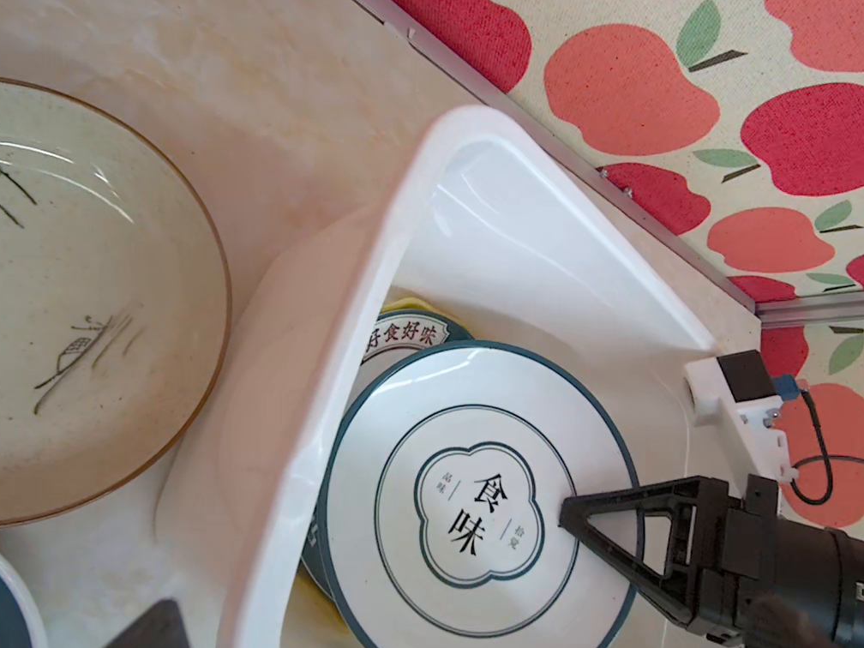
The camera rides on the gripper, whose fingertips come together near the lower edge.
my fingertips and the white plate at pixel [477, 602]: how far apart? Give it in mm.
Answer:
around 214 mm
